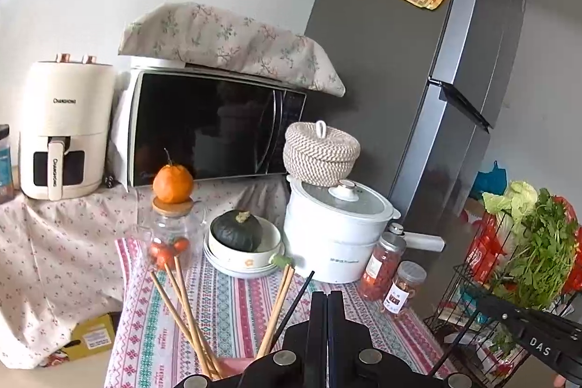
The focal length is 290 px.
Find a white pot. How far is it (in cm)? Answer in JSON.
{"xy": [332, 226], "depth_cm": 55.5}
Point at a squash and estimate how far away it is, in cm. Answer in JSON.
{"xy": [238, 230], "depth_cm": 54.0}
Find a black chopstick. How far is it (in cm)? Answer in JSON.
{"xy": [311, 274], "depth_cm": 59.4}
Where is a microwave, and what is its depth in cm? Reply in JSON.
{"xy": [218, 123], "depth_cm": 60.3}
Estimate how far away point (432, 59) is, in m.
0.668
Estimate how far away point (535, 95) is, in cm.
213.9
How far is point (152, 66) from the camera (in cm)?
41.9
